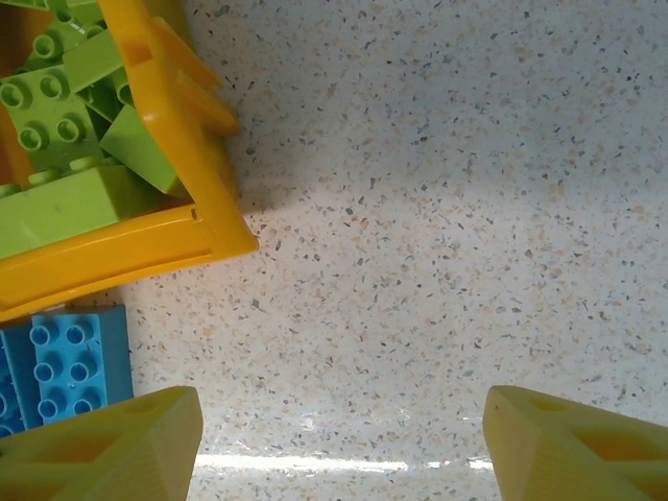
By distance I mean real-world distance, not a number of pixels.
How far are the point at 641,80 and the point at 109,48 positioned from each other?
204 mm

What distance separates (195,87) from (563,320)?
16.8cm

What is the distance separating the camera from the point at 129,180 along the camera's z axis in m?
0.148

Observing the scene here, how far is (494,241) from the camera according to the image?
0.172m

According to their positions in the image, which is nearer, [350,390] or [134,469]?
[134,469]

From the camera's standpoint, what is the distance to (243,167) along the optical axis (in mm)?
180

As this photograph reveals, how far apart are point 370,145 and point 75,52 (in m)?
0.117

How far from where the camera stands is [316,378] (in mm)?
185

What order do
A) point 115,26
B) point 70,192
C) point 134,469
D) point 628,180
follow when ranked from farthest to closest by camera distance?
point 628,180 > point 70,192 > point 115,26 > point 134,469

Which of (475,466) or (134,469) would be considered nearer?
(134,469)

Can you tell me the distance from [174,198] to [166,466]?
0.111 m

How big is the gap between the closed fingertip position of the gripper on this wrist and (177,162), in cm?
8.2

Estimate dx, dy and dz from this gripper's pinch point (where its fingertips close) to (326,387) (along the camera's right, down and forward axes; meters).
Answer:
(-0.006, 0.026, 0.092)

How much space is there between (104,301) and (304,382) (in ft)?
0.334

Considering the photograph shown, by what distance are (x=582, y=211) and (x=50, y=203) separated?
0.656 feet

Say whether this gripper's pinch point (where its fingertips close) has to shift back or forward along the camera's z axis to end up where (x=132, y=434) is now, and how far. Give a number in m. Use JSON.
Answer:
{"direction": "back", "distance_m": 0.025}

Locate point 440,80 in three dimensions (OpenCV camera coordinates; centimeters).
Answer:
(4.4, -7.2, 16.9)

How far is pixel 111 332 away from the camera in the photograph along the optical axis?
0.181 meters

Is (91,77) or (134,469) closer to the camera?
(134,469)

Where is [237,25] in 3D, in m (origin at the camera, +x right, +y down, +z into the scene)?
(-0.042, -0.099, 0.175)

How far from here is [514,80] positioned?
0.545 feet

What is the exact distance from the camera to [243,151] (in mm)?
180

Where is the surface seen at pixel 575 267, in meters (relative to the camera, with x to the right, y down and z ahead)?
(0.101, 0.005, 0.170)

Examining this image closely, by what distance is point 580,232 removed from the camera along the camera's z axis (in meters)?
0.168

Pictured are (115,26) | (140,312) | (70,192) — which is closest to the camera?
(115,26)

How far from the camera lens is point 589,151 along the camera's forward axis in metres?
0.165

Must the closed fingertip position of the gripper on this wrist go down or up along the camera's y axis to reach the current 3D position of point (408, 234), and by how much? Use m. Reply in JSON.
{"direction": "up", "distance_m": 0.043}
